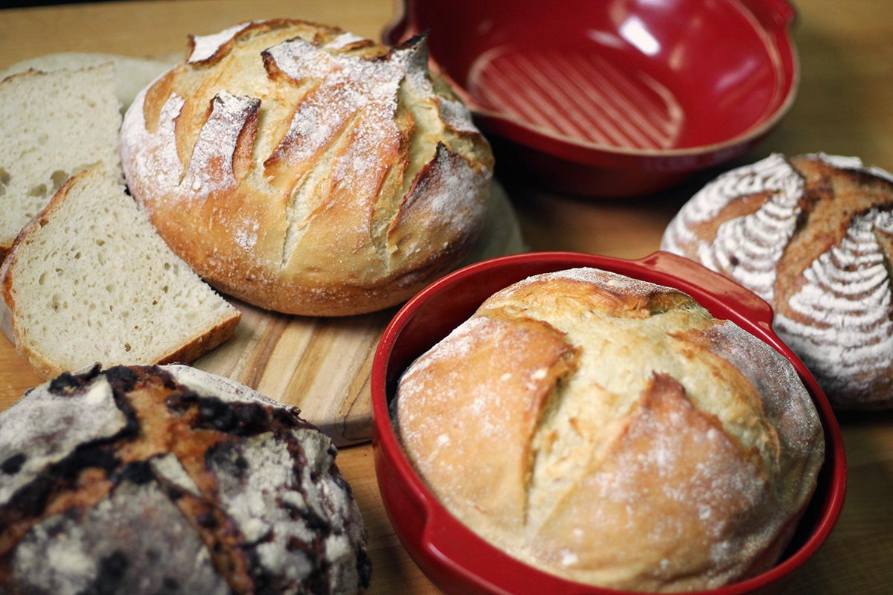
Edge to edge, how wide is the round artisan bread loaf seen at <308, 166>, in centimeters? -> 22.0
